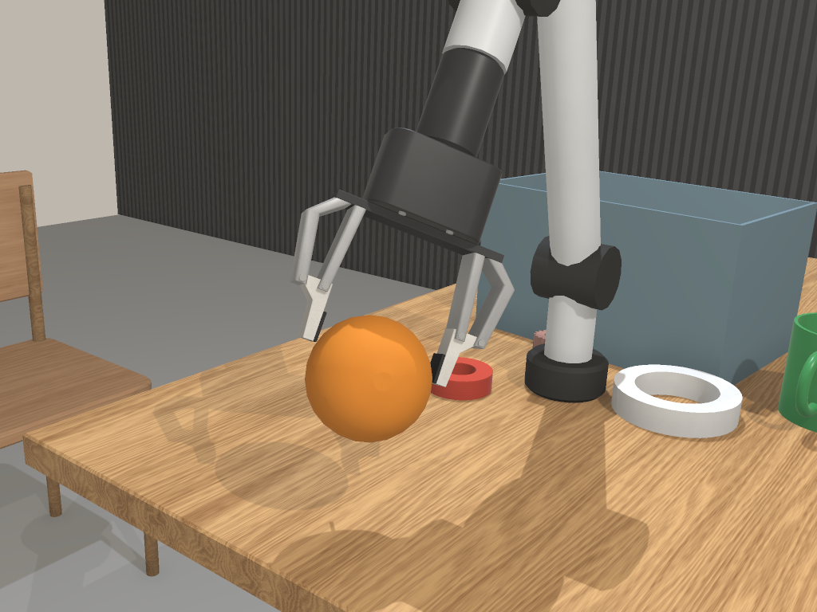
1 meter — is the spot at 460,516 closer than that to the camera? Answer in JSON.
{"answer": true}

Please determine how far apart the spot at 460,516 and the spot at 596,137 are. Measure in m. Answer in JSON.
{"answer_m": 0.338}

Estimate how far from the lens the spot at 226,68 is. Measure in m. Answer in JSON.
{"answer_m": 4.686}

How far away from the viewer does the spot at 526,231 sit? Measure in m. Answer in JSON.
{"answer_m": 0.941}

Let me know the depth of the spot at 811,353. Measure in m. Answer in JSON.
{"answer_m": 0.746}

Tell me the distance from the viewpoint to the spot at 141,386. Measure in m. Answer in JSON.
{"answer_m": 1.734}

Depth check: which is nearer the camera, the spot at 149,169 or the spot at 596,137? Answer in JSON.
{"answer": "spot at 596,137"}

